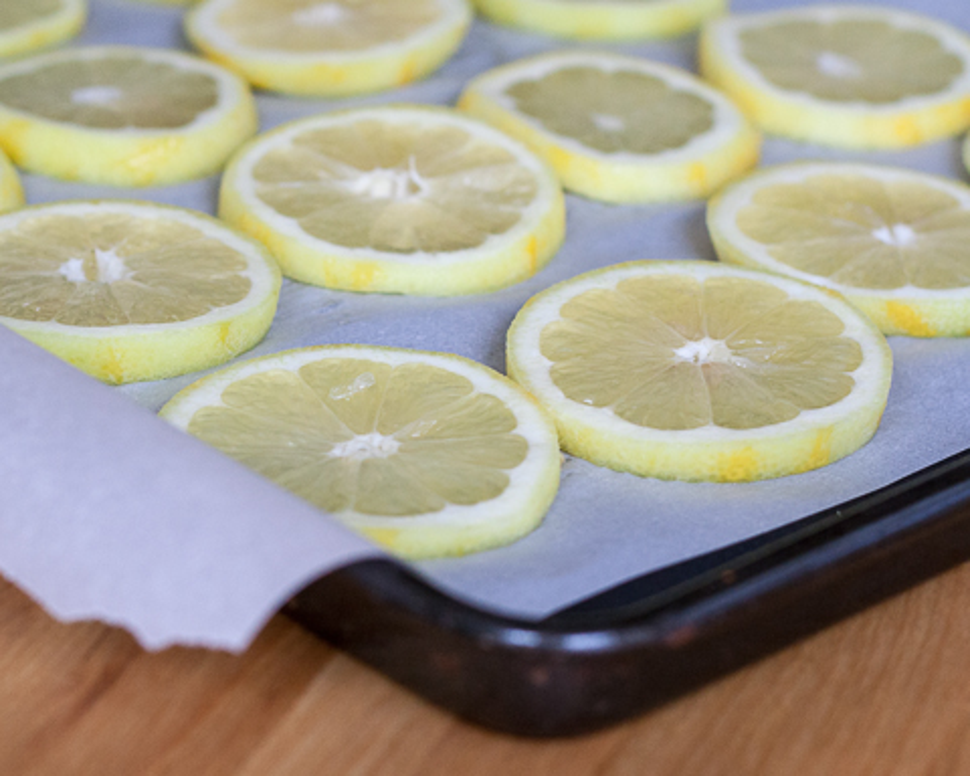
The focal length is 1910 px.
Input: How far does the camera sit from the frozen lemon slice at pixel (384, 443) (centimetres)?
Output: Roughly 28.5 centimetres.
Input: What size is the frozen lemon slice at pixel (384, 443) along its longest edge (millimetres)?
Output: That's around 58 millimetres.
